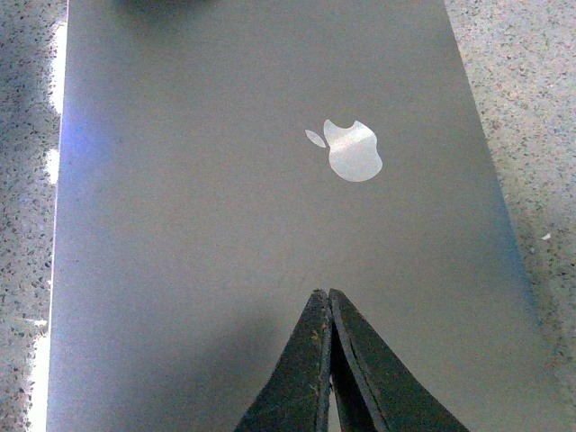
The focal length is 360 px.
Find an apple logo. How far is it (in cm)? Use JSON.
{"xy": [353, 151], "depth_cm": 20.2}
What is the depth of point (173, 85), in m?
0.20
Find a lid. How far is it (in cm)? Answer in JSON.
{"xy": [226, 226], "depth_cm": 16.9}
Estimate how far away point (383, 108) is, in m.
0.21
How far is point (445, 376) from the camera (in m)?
0.17
